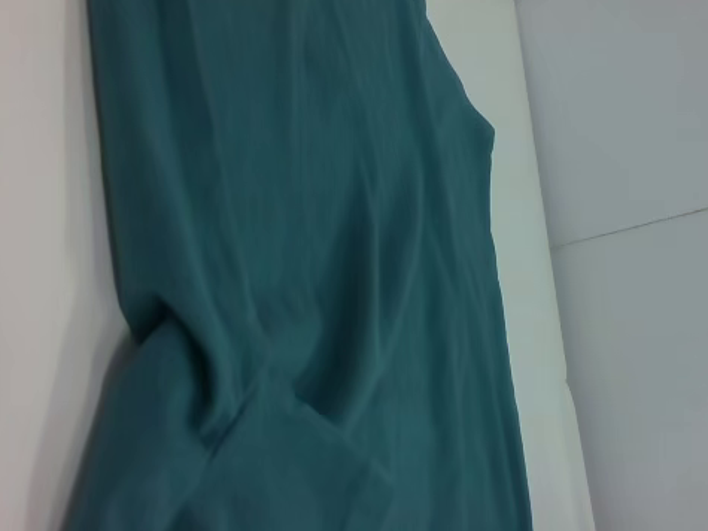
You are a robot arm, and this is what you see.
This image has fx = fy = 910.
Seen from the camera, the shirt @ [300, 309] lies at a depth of 362 mm.
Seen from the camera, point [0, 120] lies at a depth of 236 mm.
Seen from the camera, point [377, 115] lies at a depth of 530 mm.
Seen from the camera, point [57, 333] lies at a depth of 235 mm.
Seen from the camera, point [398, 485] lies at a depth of 419 mm.
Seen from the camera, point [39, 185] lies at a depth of 243 mm.
